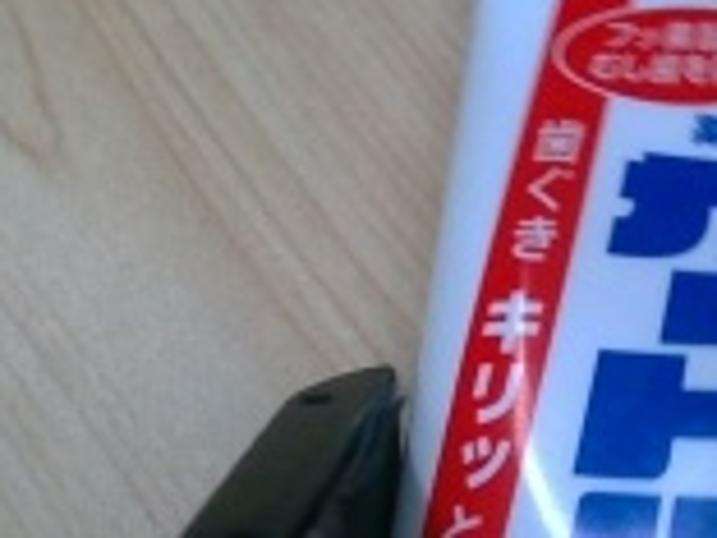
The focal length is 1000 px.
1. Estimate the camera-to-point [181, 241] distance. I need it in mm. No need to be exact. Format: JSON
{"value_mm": 123}
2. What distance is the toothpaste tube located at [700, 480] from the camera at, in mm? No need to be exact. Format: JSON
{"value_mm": 75}
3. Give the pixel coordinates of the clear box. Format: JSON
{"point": null}
